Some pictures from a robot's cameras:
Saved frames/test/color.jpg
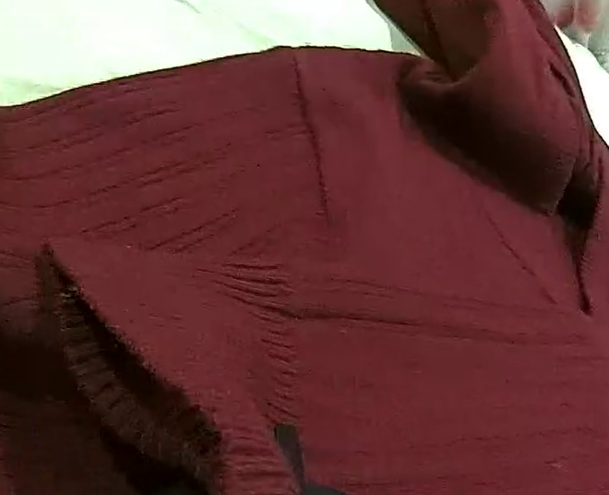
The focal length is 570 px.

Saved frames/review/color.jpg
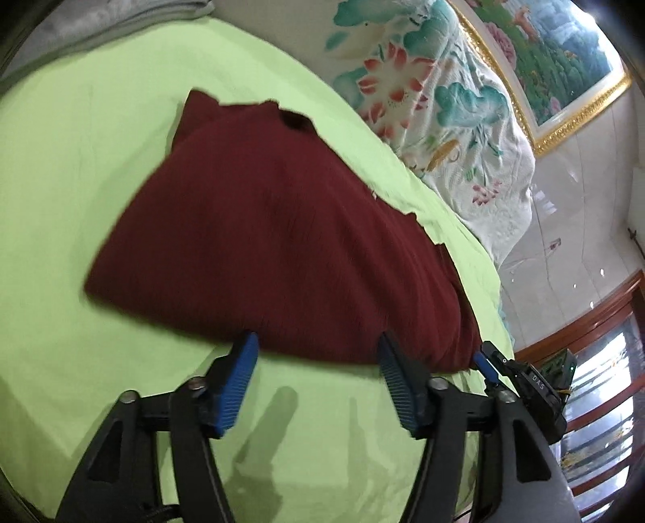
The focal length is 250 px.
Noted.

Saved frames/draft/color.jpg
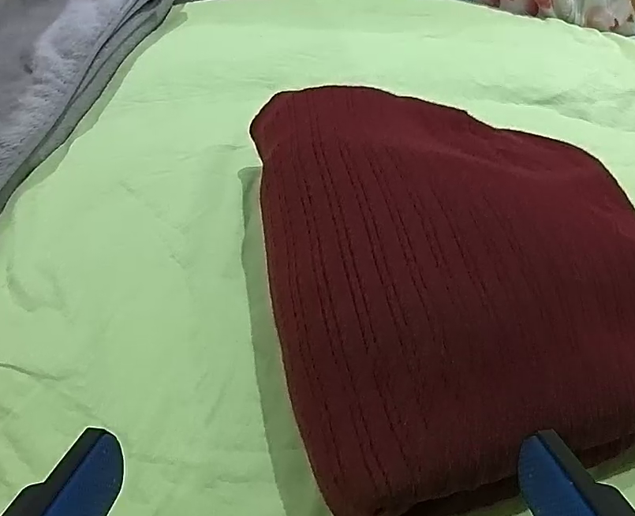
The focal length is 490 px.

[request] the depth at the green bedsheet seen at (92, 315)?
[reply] approx. 268 mm
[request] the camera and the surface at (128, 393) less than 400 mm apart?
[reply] yes
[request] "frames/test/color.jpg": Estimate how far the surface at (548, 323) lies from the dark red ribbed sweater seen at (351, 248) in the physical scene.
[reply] approx. 103 mm
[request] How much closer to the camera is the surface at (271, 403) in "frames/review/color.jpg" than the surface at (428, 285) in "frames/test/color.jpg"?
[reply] 68 mm
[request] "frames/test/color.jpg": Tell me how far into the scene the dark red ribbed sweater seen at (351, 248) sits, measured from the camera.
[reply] approx. 191 mm
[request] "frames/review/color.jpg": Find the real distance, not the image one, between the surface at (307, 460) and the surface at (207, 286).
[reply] approx. 126 mm
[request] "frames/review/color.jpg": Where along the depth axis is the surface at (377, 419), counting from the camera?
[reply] approx. 184 mm
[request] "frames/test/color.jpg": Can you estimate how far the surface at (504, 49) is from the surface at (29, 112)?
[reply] approx. 198 mm
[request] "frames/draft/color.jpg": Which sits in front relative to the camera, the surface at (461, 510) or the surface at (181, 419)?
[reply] the surface at (461, 510)
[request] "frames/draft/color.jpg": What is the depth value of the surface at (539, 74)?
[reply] approx. 449 mm
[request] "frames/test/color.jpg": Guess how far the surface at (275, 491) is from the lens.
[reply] approx. 83 mm
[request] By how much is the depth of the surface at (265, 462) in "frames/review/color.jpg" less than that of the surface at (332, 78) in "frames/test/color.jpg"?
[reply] 120 mm
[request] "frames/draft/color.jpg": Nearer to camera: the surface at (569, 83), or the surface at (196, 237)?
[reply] the surface at (196, 237)
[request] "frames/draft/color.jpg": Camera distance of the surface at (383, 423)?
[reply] approx. 164 mm
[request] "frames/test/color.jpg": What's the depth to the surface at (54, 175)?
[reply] approx. 150 mm
